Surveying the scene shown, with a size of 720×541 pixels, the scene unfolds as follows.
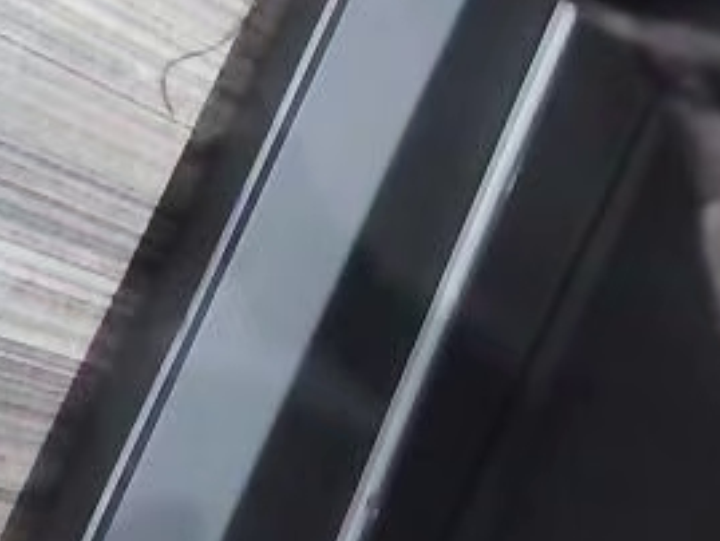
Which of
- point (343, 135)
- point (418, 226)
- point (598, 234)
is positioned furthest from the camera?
point (598, 234)

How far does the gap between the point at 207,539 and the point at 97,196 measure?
0.836ft

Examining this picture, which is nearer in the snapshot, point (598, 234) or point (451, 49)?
point (451, 49)

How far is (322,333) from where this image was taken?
1.930ft

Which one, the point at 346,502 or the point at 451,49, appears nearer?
the point at 451,49

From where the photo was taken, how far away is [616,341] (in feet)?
2.275

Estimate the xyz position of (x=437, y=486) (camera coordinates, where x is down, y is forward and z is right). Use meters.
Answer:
(0.164, 0.692, 0.055)

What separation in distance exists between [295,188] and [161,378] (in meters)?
0.152

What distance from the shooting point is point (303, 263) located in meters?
0.563

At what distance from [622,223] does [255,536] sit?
0.381 meters

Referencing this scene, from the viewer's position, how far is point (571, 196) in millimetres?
690

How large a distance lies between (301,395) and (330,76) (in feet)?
0.733

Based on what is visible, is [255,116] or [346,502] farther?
[346,502]

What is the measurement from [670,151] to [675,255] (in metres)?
0.089

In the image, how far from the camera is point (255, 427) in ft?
1.899

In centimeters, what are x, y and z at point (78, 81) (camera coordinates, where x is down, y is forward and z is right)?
(-13.8, 56.2, -20.5)

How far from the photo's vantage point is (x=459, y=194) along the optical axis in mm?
623

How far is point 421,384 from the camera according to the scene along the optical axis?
0.653 m

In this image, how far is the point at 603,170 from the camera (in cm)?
70.2

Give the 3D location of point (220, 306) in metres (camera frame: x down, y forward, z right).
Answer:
(0.023, 0.536, -0.091)

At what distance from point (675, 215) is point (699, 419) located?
154 millimetres

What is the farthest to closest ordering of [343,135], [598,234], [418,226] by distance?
[598,234] → [418,226] → [343,135]

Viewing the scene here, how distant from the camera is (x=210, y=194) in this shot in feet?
1.930
